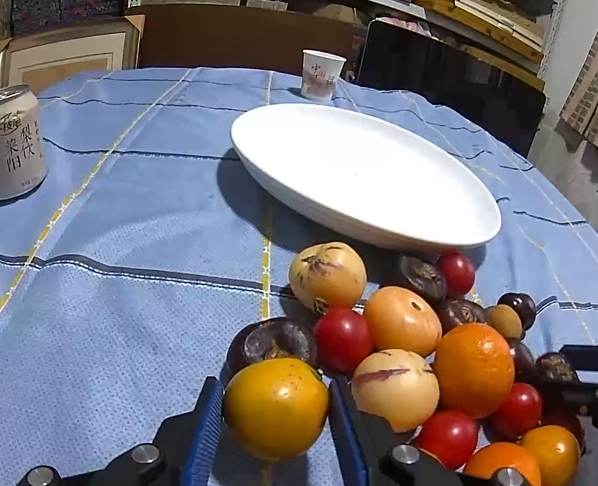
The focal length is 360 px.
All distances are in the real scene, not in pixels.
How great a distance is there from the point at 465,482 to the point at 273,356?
0.098 meters

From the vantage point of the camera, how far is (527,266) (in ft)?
0.971

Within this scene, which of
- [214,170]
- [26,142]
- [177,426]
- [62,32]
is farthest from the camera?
[62,32]

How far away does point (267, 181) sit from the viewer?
242mm

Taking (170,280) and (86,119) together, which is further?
(86,119)

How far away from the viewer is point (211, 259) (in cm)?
21.6

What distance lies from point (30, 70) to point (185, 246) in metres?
1.468

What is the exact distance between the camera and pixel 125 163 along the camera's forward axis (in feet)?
0.976

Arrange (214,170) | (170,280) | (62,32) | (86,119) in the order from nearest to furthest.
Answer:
(170,280), (214,170), (86,119), (62,32)

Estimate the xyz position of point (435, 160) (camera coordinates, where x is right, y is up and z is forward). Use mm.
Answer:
(159, 100, 389)

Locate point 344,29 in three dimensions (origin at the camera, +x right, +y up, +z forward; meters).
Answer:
(0.196, 0.888, 1.267)

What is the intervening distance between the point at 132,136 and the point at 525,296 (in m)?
0.398

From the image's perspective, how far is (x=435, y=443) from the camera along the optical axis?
124mm

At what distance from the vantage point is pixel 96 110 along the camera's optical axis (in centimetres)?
40.0

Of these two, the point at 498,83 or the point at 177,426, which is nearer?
the point at 177,426

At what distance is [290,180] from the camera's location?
0.979 feet

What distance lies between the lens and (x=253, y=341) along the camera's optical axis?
0.488 ft

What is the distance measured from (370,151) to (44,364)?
0.371m

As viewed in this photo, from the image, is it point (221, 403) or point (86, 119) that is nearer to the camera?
point (221, 403)

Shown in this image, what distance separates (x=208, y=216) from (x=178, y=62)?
1260 millimetres

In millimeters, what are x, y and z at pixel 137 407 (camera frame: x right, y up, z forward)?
(-70, -70, 131)

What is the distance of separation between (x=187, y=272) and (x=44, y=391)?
107mm

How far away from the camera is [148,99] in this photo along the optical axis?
0.458m
